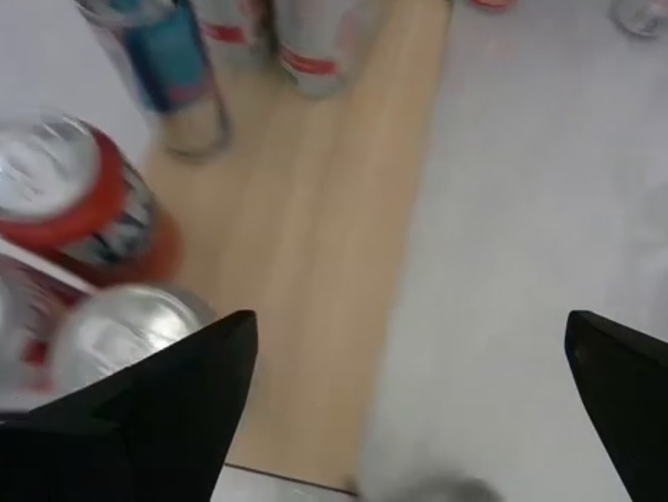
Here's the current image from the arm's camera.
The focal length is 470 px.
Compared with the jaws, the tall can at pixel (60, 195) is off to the left.
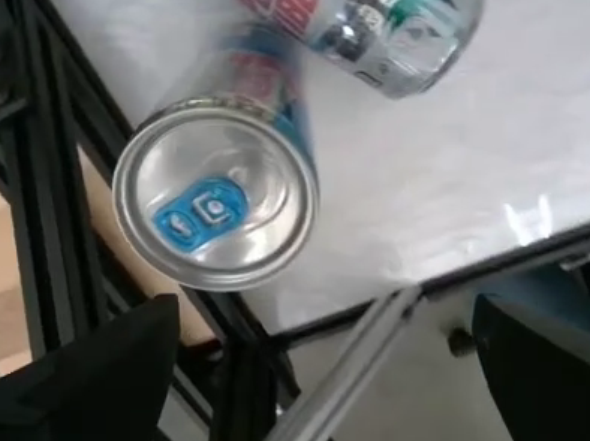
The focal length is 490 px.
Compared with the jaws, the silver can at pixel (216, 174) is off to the left.
